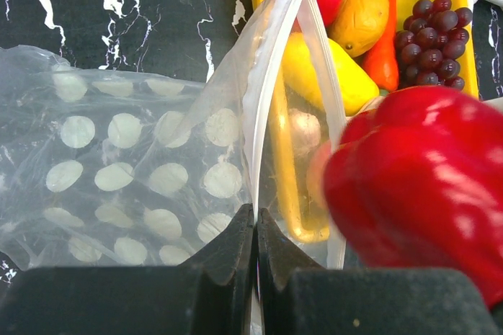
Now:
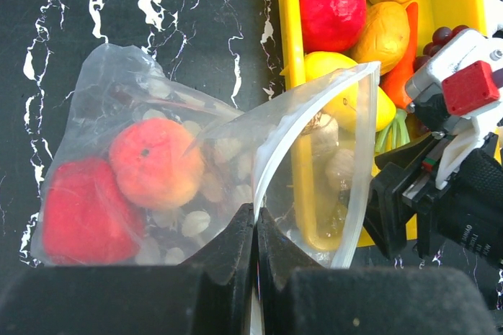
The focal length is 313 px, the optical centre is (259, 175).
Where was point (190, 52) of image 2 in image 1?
[156, 39]
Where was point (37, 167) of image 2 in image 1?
out of view
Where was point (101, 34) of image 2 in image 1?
[54, 25]
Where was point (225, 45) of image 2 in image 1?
[194, 30]
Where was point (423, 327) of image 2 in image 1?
on the gripper
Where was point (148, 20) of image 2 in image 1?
[106, 6]
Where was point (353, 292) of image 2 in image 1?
on the gripper
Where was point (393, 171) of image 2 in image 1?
moved
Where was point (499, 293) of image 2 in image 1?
hidden
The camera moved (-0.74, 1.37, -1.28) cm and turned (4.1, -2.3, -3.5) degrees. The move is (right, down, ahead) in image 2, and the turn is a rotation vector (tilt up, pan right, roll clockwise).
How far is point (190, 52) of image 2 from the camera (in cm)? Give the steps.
Same point in image 1: (156, 39)
Lens distortion: small
Corrected for the turn = (156, 39) rotated by (-4.1, 2.3, 3.5) degrees = (180, 61)
Parallax in x = 180 - 190 = -10 px
Pixels from centre = 180 - 259 = -79 px
Depth = (focal length * move right - pixels from centre * move ahead) / parallax = (313 * (-0.74) - (-79) * (-1.28)) / (-10) = (-231.62 - 101.12) / (-10) = -332.74 / (-10) = 33.3 cm
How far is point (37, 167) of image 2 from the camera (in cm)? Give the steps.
Same point in image 1: out of view, so can't triangulate
Depth: about 28.5 cm
